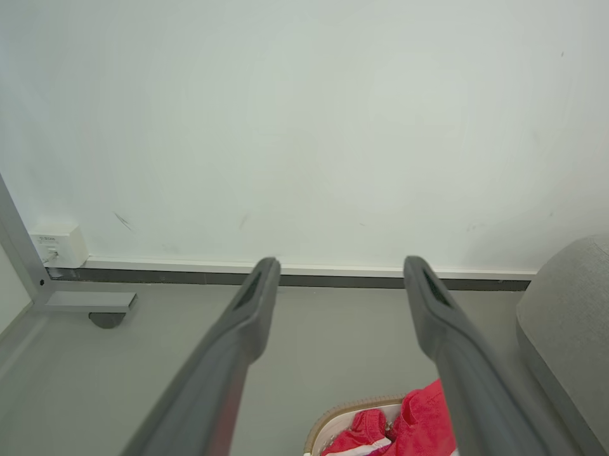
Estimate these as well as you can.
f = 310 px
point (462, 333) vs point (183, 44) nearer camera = point (462, 333)
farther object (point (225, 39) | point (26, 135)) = point (26, 135)
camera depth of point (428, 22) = 0.533 m
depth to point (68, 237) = 0.708 m
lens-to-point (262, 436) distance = 0.513 m
